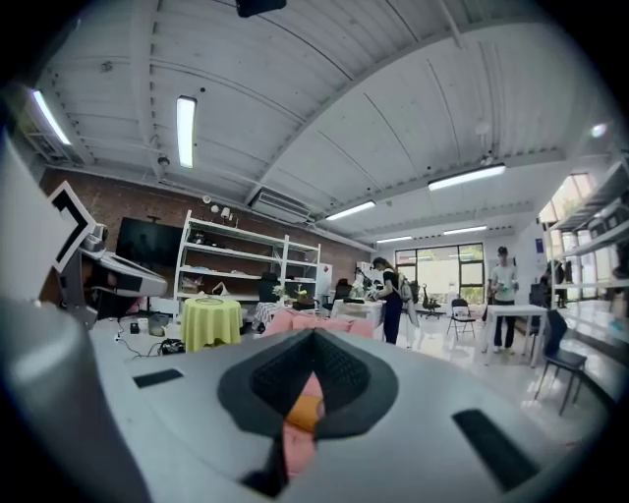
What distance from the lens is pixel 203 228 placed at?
243.2 centimetres

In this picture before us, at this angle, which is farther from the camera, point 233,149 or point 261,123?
point 233,149

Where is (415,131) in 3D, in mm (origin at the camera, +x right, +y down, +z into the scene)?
(1231, -1511, 1299)

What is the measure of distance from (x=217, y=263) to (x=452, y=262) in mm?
6960

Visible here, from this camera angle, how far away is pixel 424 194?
8.329ft

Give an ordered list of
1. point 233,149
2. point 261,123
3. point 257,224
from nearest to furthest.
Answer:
point 261,123, point 233,149, point 257,224

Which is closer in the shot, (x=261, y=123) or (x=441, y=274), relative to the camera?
(x=261, y=123)

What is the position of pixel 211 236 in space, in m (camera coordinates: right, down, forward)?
(-2.145, -0.375, 2.729)

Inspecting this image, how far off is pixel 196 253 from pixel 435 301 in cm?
689.7

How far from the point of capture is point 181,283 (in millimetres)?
2121

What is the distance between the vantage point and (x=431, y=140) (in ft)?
4.43

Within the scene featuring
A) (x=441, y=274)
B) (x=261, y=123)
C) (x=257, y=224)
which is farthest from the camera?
(x=441, y=274)

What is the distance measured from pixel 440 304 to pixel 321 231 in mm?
4848

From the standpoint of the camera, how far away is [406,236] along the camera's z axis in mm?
4390

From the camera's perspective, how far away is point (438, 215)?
10.713 ft

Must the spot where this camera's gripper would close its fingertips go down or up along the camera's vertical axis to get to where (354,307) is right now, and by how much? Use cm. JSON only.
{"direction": "down", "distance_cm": 68.9}

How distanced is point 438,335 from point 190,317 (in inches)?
168.23

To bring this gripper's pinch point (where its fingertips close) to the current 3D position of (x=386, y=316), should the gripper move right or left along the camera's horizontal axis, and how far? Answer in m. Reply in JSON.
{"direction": "right", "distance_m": 1.083}

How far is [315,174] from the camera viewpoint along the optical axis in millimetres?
2445

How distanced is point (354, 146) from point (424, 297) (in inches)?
197.98

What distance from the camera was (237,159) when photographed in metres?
2.05

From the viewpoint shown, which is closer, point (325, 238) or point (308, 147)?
point (308, 147)

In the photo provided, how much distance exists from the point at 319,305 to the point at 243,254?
2.22m

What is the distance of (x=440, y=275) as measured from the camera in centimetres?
431.8

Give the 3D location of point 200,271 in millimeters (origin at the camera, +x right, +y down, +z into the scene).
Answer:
(-1908, 290, 2107)

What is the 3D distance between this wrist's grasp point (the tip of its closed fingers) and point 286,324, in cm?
90.8

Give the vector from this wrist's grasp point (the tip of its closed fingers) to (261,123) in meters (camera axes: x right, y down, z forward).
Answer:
(-0.651, -1.689, 1.334)
